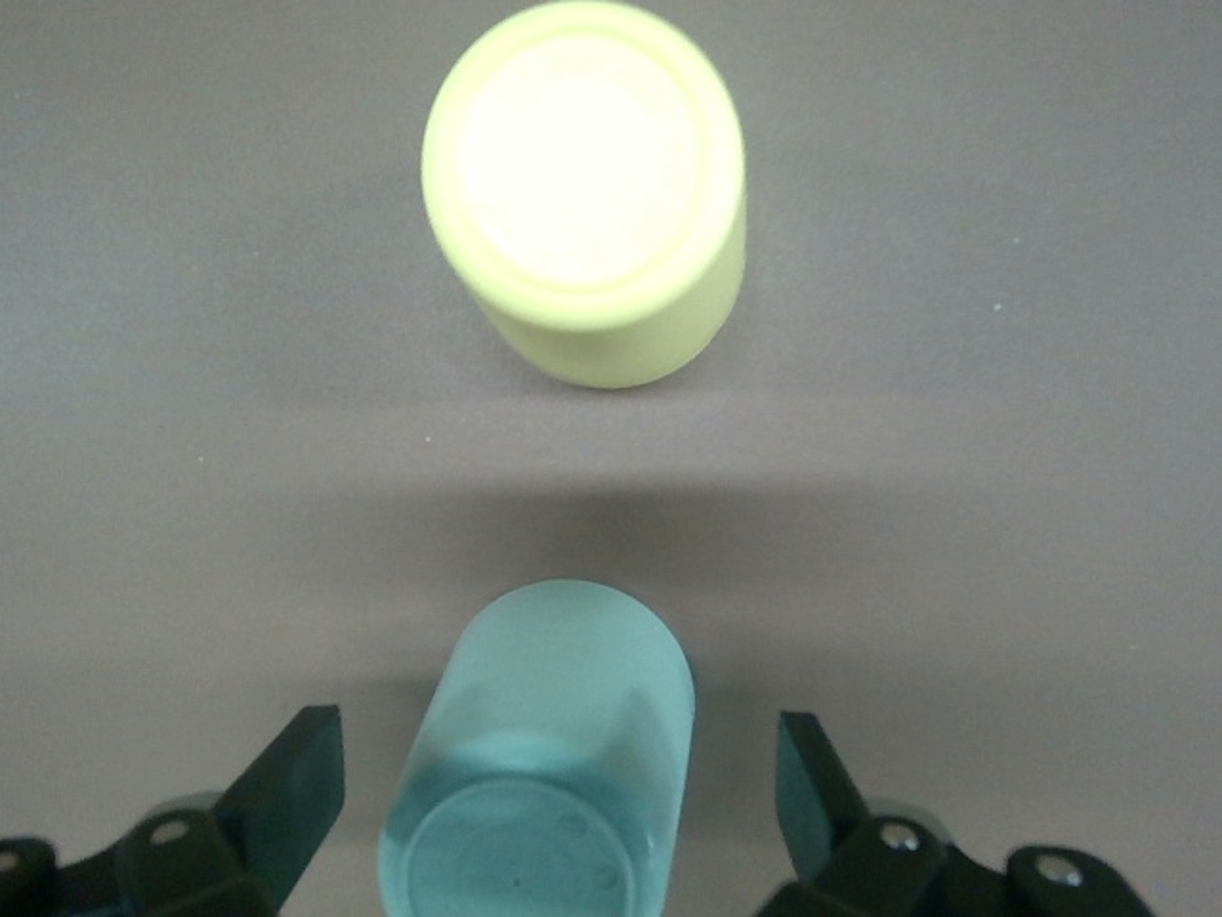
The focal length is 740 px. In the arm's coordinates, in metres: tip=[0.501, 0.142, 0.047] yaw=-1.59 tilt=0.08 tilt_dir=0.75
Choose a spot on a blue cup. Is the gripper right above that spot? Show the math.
Blue cup: at (545, 774)
Spot straight below the gripper: (567, 730)
Offset right in the image ~ -0.001 m
Offset up in the image ~ 0.005 m, ignoring height (the point only appears below the landing spot because of the viewpoint)
Image right, in the arm's axes = (cos(yaw), sin(yaw)) = (cos(-1.59), sin(-1.59)) = (-0.019, -1.000)
Image up, in the arm's axes = (-sin(yaw), cos(yaw)) = (1.000, -0.019)
Move = offset right * image right + offset up * image up = -0.001 * (-0.019, -1.000) + 0.005 * (1.000, -0.019) = (0.005, 0.001) m
New position = tip + move = (0.501, 0.142) + (0.005, 0.001) = (0.506, 0.143) m
Length of the move = sqrt(0.005**2 + 0.001**2) = 0.005 m
Lined up (within 0.02 m)? 0.005 < 0.02, so yes
